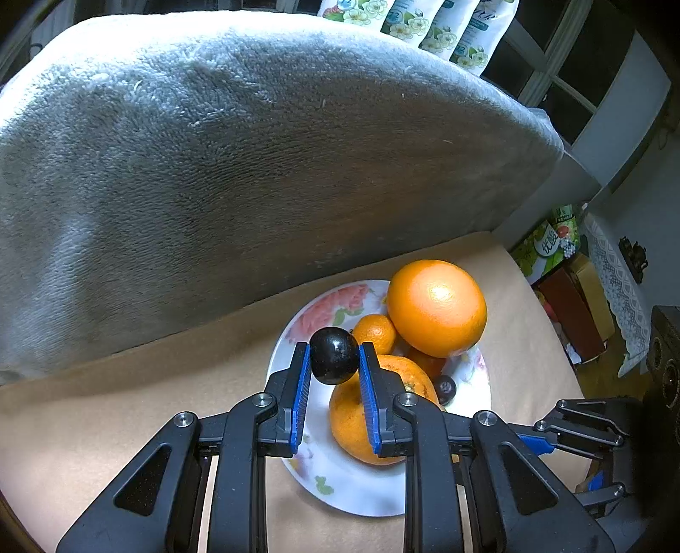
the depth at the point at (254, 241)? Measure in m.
0.126 m

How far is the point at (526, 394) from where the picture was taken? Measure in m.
0.219 m

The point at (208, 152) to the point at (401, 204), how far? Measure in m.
0.136 m

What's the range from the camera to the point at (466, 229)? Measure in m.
0.285 m

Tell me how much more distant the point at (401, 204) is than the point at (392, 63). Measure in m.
0.094 m

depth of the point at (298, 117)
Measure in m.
0.082 m

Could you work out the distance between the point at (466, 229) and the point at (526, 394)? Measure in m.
0.211 m

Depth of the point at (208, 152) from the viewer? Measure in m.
0.073 m

